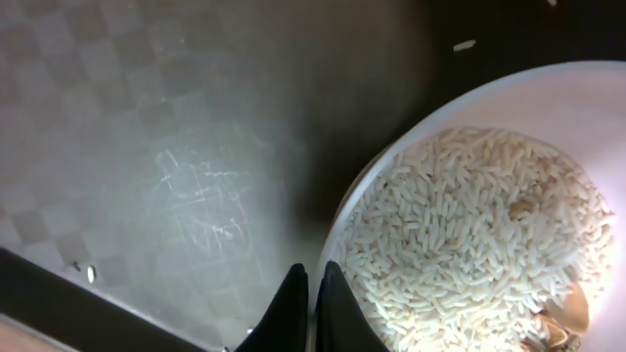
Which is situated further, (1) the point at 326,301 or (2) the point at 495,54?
(2) the point at 495,54

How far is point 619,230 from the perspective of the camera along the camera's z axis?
0.113 metres

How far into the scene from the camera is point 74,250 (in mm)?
122

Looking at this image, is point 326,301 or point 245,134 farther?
point 245,134

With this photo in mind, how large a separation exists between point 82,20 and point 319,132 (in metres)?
0.088

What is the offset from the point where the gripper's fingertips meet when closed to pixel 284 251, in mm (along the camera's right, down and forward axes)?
(-10, -6, 26)

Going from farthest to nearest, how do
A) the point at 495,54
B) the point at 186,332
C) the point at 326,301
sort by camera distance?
the point at 186,332, the point at 495,54, the point at 326,301

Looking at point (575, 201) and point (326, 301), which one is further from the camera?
point (575, 201)

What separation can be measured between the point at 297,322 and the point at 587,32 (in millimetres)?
128

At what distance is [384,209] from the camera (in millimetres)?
110

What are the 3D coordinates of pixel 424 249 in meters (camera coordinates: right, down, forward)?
(0.041, 0.027, 0.114)

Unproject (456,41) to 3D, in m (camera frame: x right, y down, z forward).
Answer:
(0.049, -0.044, 0.105)

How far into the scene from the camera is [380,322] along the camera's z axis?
4.56 inches

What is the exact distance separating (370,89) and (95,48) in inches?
3.73

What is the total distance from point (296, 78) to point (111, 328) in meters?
0.125

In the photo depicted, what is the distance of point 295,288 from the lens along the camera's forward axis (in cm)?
7.5

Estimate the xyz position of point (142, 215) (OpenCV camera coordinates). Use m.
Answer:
(-0.063, 0.015, 0.119)

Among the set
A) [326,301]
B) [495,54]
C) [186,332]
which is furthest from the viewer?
[186,332]

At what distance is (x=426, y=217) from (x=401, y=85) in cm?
4.7

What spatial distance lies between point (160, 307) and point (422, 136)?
120mm

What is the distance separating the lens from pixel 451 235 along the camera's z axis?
0.370ft

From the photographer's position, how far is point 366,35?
10.5cm

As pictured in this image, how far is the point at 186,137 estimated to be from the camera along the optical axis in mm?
113

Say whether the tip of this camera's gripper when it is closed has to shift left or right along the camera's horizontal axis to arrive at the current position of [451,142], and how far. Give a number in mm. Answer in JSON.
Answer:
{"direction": "right", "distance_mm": 48}

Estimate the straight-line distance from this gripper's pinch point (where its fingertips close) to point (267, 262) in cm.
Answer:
3.1

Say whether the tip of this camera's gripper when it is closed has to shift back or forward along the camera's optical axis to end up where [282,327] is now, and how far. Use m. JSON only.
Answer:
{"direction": "back", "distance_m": 0.035}

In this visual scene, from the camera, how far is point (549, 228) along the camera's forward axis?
11.5 cm
